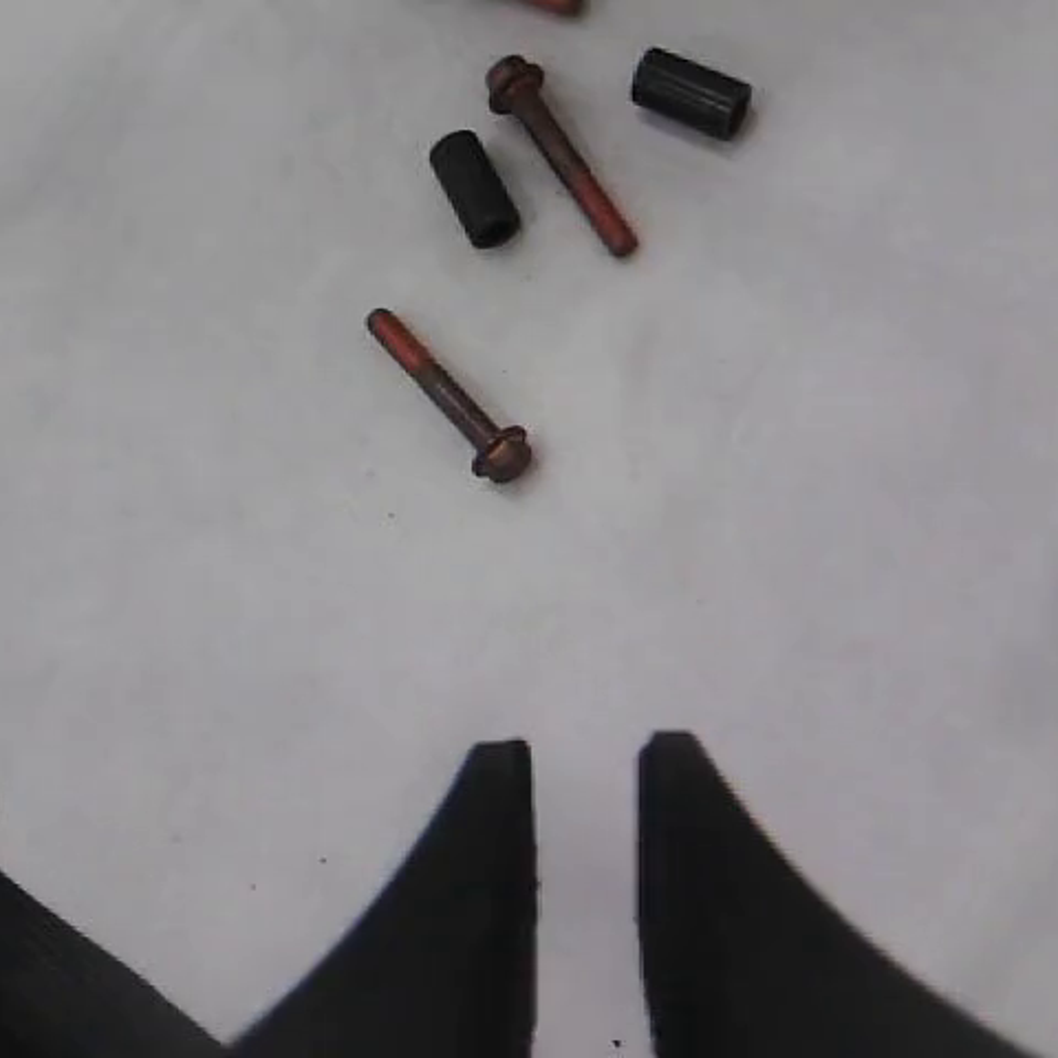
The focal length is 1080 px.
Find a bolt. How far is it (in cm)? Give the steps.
Pixel: (514, 82)
Opposite edges: (496, 64), (630, 225)
Size in the image = sqrt((630 - 496)^2 + (225 - 64)^2) = 209 px
Actual size ≈ 6.6 cm
Depth = focal length * actual size / size in the image = 1080 * 6.6 / 209 = 34.1 cm
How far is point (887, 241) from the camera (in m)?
0.326
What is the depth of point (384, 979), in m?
0.074
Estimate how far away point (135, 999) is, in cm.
33.4
